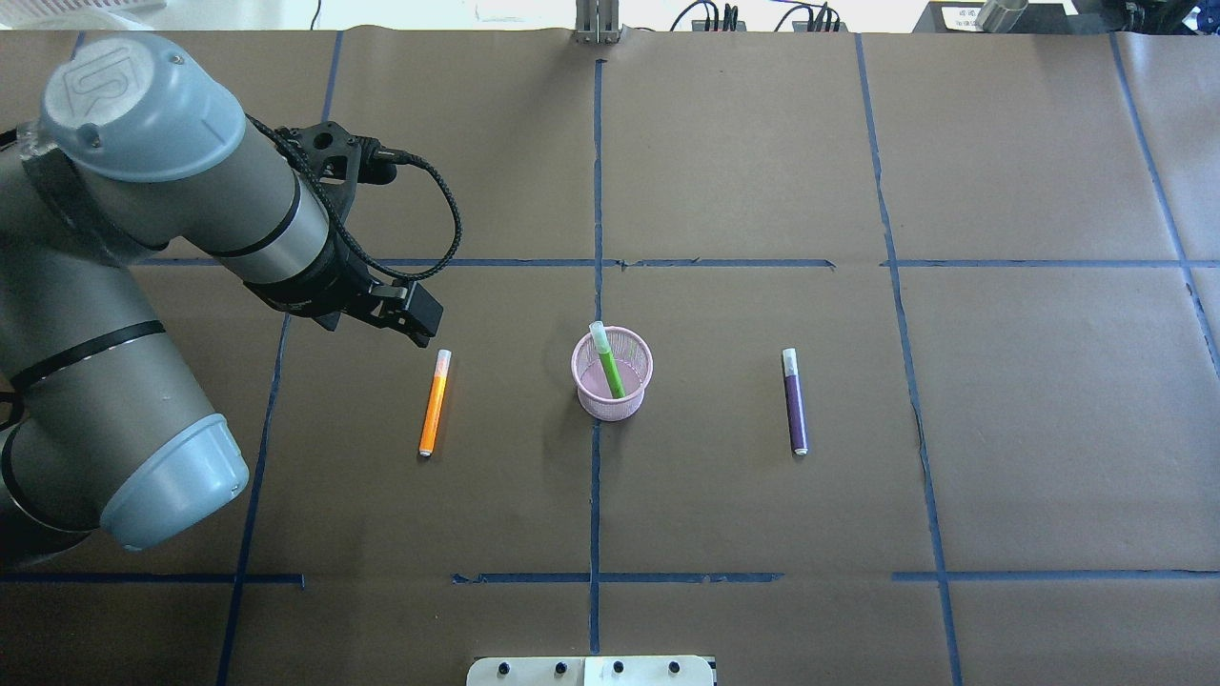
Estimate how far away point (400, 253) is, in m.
0.901
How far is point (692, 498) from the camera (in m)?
0.789
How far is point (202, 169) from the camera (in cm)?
34.3
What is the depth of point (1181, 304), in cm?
88.7
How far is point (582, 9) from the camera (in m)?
0.971
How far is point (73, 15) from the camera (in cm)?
115.0
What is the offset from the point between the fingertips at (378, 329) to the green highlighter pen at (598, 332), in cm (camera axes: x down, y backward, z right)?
0.1, -13.5, 20.1
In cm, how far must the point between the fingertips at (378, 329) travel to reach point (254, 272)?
19.4
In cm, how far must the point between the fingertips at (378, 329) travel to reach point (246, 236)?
23.0
